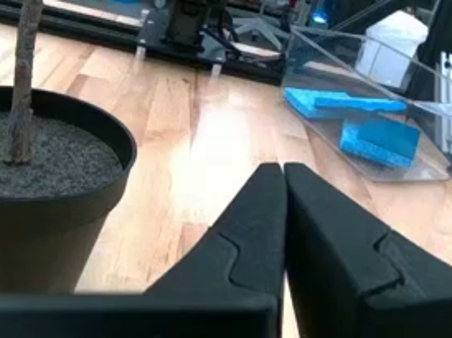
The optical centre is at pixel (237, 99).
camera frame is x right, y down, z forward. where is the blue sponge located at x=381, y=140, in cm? (16.4, 4.7, 60.5)
